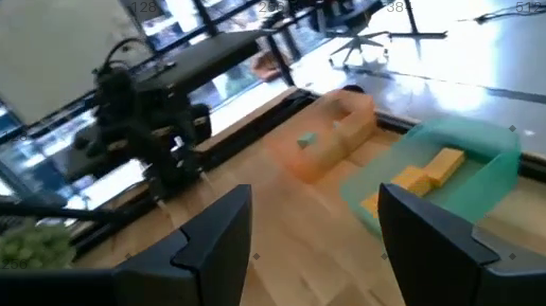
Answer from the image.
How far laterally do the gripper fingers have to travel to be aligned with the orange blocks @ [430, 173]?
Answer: From here, 182 mm to the right.
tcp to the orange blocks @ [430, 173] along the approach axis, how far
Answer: Estimated 319 mm.
